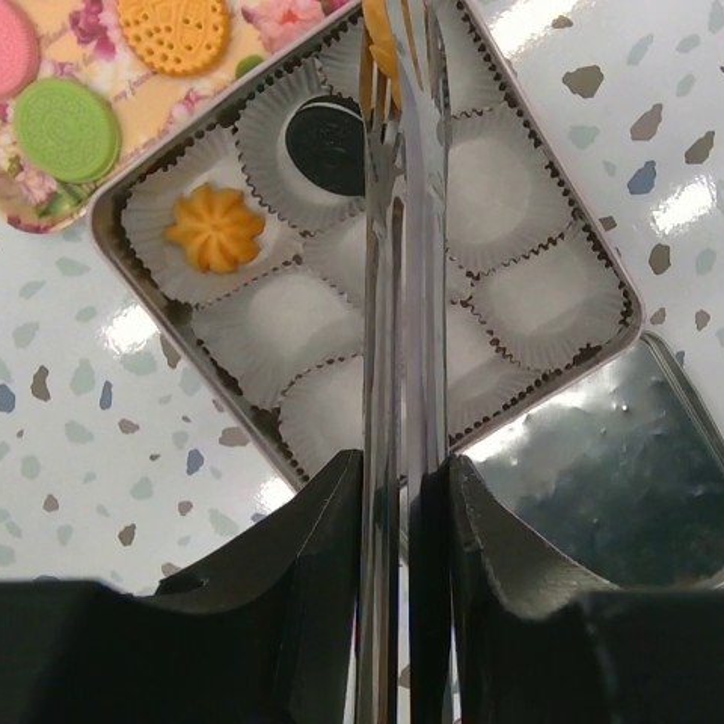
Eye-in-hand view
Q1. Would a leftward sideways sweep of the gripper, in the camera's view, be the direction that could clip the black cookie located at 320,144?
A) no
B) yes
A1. B)

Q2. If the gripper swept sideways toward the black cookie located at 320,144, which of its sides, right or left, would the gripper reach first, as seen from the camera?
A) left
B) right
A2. B)

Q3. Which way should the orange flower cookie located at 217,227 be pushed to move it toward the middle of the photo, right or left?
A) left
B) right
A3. B)

